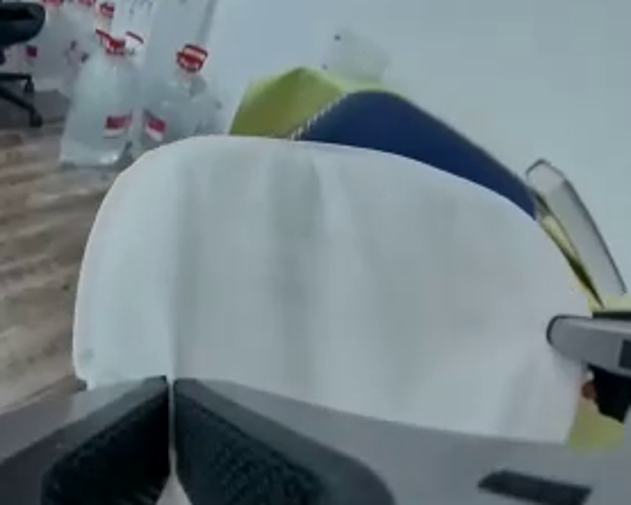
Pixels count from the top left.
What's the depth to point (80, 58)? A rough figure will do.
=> Approx. 1.41m
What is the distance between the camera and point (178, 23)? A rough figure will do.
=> Approx. 1.17m
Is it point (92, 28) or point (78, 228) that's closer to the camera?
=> Point (78, 228)
